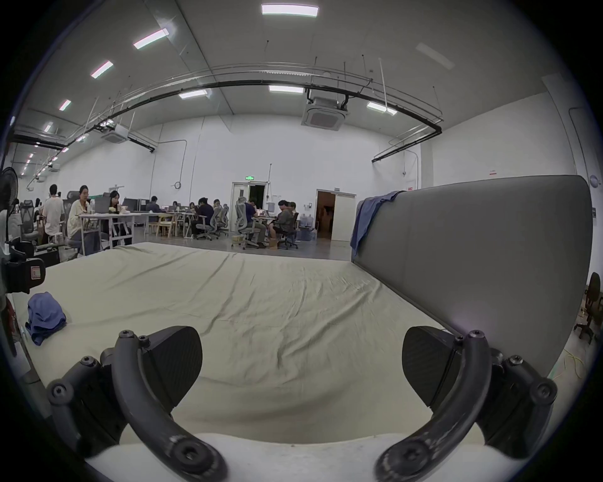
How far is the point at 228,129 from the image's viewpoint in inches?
247.35

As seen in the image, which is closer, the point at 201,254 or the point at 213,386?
the point at 213,386

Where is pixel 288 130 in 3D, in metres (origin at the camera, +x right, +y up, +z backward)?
(-0.549, 4.753, -6.730)

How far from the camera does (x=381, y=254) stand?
36.91 inches

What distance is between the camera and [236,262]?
110.9 cm

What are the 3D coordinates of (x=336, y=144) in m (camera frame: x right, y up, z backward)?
(1.512, 4.241, -6.980)

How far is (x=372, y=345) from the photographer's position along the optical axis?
0.408 metres

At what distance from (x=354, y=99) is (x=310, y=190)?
4.056m

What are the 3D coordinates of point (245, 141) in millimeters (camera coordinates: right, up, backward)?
(-2379, 4232, -6631)

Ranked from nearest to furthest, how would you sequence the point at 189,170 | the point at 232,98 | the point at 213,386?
the point at 213,386, the point at 232,98, the point at 189,170

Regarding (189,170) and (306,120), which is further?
(189,170)

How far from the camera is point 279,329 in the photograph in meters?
0.466

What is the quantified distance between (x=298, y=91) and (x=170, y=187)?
670.0 cm

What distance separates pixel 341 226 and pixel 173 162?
27.155 feet

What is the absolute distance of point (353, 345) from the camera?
0.414 metres

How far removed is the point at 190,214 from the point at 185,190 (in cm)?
321.9

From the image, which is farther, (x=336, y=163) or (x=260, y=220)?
(x=336, y=163)

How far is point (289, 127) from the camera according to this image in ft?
22.006

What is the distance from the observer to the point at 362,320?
21.29 inches

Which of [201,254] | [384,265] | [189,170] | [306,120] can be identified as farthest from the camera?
[189,170]

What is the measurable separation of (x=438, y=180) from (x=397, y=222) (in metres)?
7.640

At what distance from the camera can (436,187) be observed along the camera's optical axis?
1.822 ft

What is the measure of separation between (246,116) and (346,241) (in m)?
7.146
